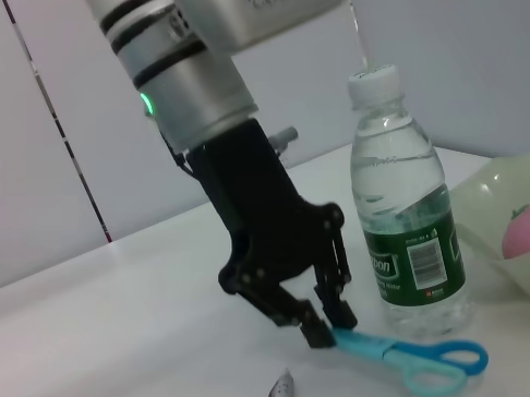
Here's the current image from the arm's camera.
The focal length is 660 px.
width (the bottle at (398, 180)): 5.8 centimeters
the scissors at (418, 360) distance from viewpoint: 38.9 centimeters
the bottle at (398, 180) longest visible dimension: 17.7 centimeters
